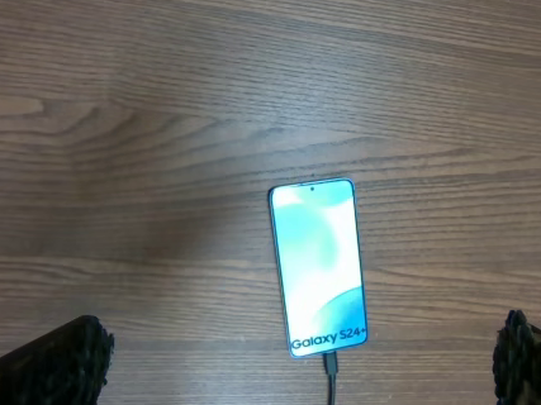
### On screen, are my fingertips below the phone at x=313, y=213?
yes

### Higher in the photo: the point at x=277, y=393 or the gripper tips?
the gripper tips

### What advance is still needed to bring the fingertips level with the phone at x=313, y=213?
247 mm

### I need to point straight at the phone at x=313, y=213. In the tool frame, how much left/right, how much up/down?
right: 6 mm, down: 101 mm

